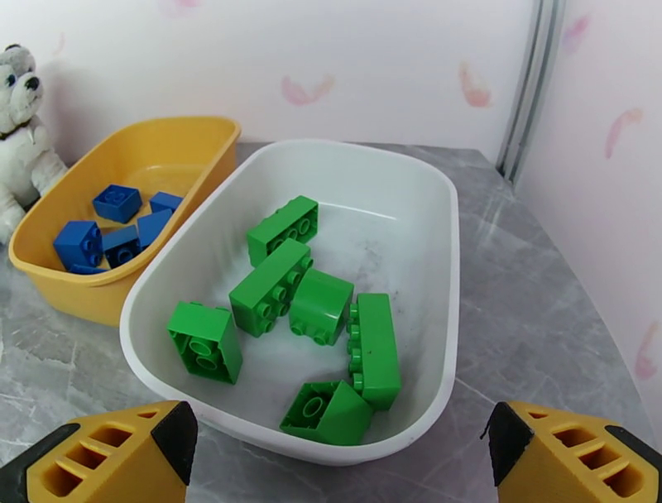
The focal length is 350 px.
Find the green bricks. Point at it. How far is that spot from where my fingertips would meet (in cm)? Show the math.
Where the fingertips would meet: at (347, 427), depth ≈ 9.0 cm
Green bricks: at (297, 305), depth ≈ 20.9 cm
Ahead = object depth − fingertip depth = 20.9 − 9.0 = 11.9 cm
Right of the fingertips ≈ -2.8 cm
Down from the fingertips ≈ -1.8 cm
Total distance = √(ahead² + right² + down²) = √(11.9² + (-2.8)² + (-1.8)²) = 12.4 cm
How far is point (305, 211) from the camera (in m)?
0.268
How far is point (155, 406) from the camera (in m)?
0.082
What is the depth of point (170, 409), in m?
0.081
